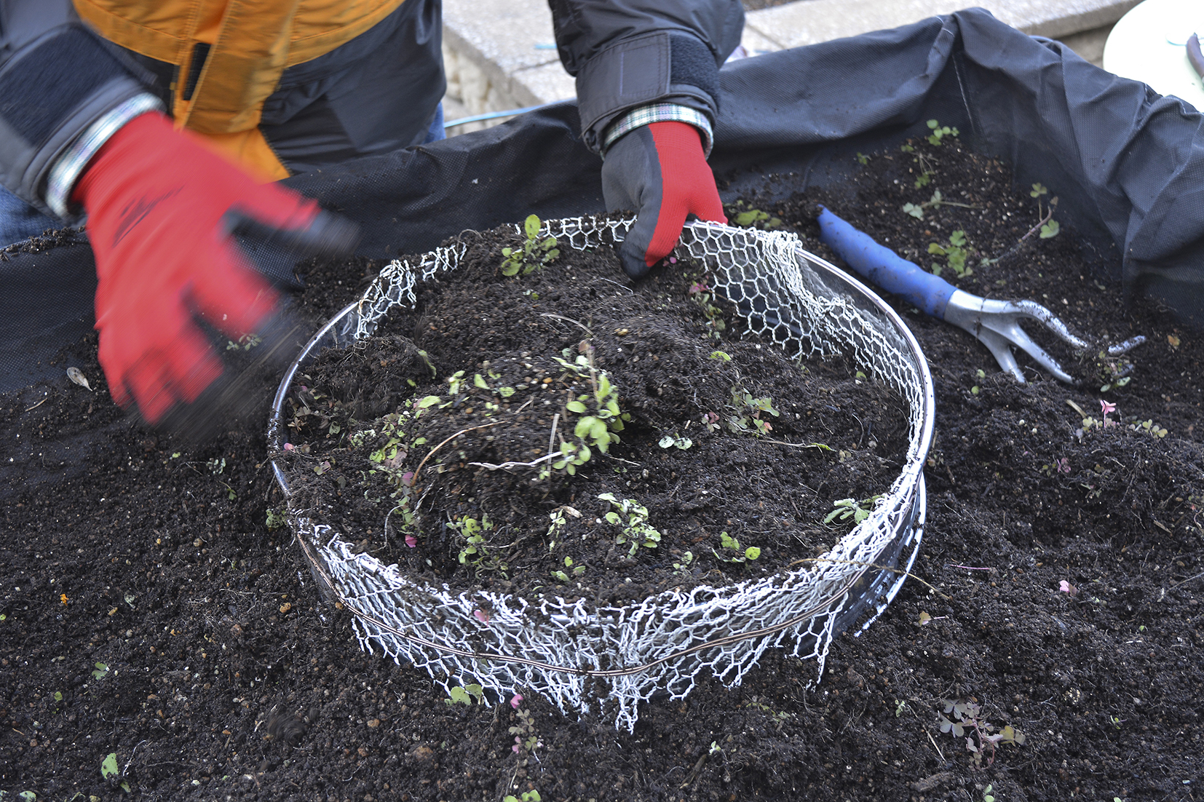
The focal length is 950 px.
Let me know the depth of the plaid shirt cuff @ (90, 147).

roughly 63.4 centimetres

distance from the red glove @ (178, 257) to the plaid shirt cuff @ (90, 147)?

roughly 12.0 centimetres

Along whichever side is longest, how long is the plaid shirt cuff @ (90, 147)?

roughly 9.8 centimetres

